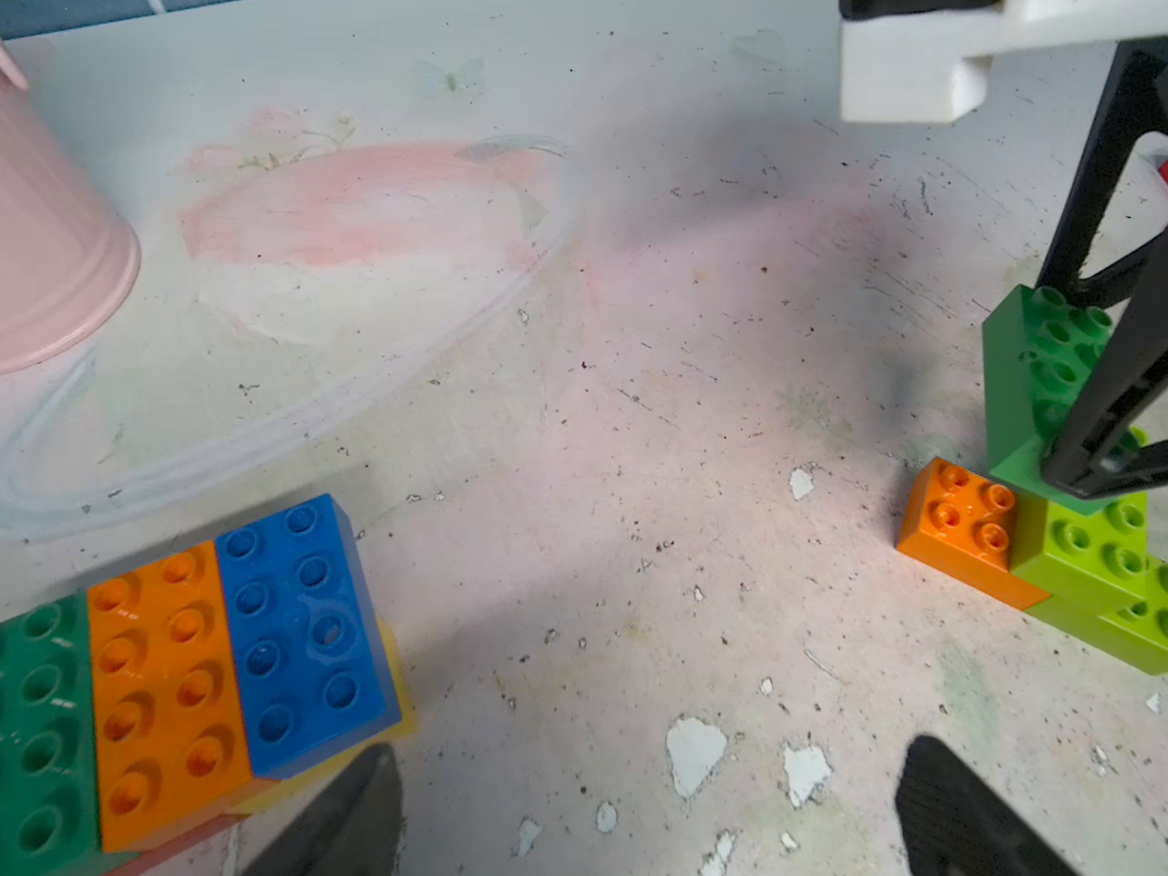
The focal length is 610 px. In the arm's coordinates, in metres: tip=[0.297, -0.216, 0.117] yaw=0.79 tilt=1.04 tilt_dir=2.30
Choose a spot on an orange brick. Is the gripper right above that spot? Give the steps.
Orange brick: pixel (175, 757)
Where the gripper would land: (612, 784)
Gap right in the picture ≈ -0.110 m
Gap up in the picture ≈ 0.003 m
Picture right, in the arm's axes = (cos(yaw), sin(yaw)) = (cos(0.79), sin(0.79)) = (0.704, 0.710)
Picture up, in the arm's axes = (-sin(yaw), cos(yaw)) = (-0.710, 0.704)
Move = gap right · picture right + gap up · picture up = -0.110 · (0.704, 0.710) + 0.003 · (-0.710, 0.704) = (-0.080, -0.076) m
New position = tip + move = (0.297, -0.216) + (-0.080, -0.076) = (0.217, -0.292) m
Distance to move = √((-0.080)² + (-0.076)²) = 0.110 m
Lined up (within 0.02 m)? 0.110 ≥ 0.02, so no
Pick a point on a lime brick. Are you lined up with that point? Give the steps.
Lime brick: pixel (1074, 556)
Where the gripper would land: (612, 784)
Gap right in the picture ≈ 0.142 m
Gap up in the picture ≈ 0.056 m
Picture right, in the arm's axes = (cos(yaw), sin(yaw)) = (cos(0.79), sin(0.79)) = (0.704, 0.710)
Picture up, in the arm's axes = (-sin(yaw), cos(yaw)) = (-0.710, 0.704)
Move = gap right · picture right + gap up · picture up = 0.142 · (0.704, 0.710) + 0.056 · (-0.710, 0.704) = (0.060, 0.140) m
New position = tip + move = (0.297, -0.216) + (0.060, 0.140) = (0.357, -0.076) m
Distance to move = √(0.060² + 0.140²) = 0.152 m
Lined up (within 0.02 m)? 0.152 ≥ 0.02, so no
